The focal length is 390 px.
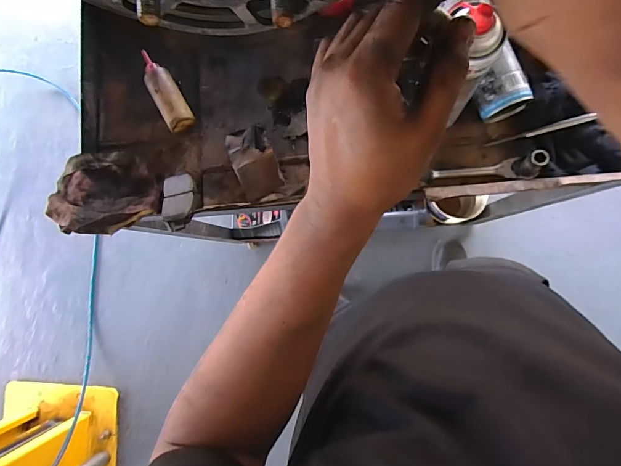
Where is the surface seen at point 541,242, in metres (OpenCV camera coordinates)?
(0.735, 0.030, 1.275)

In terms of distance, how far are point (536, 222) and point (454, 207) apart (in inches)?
10.10

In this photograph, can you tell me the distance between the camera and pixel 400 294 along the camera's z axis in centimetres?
36.4

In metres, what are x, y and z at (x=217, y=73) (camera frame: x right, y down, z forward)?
(-0.156, -0.266, 0.641)

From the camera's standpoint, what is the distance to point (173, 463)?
27.4cm

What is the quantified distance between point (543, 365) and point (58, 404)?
5.692 ft

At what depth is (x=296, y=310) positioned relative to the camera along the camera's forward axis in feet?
0.876

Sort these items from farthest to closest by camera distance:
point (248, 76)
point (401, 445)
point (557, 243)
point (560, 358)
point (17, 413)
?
point (17, 413), point (557, 243), point (248, 76), point (560, 358), point (401, 445)

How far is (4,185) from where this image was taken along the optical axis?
144.0cm

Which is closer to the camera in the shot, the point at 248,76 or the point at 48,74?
the point at 248,76

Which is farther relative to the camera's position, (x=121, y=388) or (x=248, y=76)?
(x=121, y=388)

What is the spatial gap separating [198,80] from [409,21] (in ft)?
1.686

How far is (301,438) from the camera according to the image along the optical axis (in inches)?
13.03

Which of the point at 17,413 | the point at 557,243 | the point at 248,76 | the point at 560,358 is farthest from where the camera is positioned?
the point at 17,413

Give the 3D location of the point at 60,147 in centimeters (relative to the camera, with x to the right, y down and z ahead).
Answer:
(-94.2, -32.3, 143.1)

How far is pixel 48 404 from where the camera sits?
57.39 inches

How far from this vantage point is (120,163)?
2.024 feet

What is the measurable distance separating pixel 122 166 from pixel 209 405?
46.1 centimetres

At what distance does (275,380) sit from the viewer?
29.2cm

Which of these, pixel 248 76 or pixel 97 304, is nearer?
pixel 248 76

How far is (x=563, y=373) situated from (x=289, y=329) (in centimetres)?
16.9

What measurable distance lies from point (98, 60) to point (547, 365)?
704 millimetres

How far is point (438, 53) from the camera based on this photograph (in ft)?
0.692
